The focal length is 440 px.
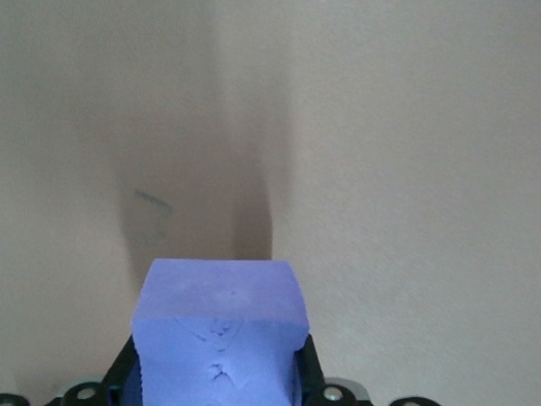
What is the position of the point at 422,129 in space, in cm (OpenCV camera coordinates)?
(7.1, -3.4, 20.8)

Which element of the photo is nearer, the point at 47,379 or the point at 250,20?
the point at 250,20

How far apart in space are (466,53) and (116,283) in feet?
0.656

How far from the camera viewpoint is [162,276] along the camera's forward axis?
161 millimetres

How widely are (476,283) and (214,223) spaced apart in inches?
5.31

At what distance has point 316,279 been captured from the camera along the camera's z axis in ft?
0.726

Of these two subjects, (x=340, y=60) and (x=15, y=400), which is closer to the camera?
(x=15, y=400)

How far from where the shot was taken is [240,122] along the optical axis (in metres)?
0.205

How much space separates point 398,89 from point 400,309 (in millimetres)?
109

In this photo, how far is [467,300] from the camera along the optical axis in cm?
22.6

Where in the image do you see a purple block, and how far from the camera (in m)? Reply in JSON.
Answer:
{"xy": [218, 316], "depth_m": 0.137}

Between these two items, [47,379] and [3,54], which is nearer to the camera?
[3,54]

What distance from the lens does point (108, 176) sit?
0.208 metres

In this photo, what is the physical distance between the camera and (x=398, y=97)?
205 millimetres

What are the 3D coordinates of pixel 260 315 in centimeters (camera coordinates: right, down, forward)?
(-0.3, 3.6, 14.1)

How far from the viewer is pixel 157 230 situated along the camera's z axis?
0.214m

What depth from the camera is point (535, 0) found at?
7.79 inches

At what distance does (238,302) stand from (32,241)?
128 millimetres
